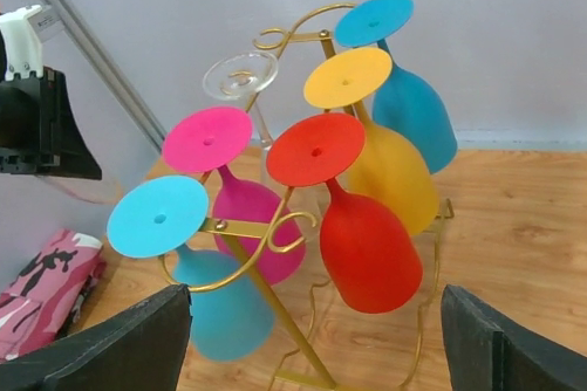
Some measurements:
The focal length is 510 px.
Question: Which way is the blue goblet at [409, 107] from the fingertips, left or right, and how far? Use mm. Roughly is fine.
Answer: right: 77

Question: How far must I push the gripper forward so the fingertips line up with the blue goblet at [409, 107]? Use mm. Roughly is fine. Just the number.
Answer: 319

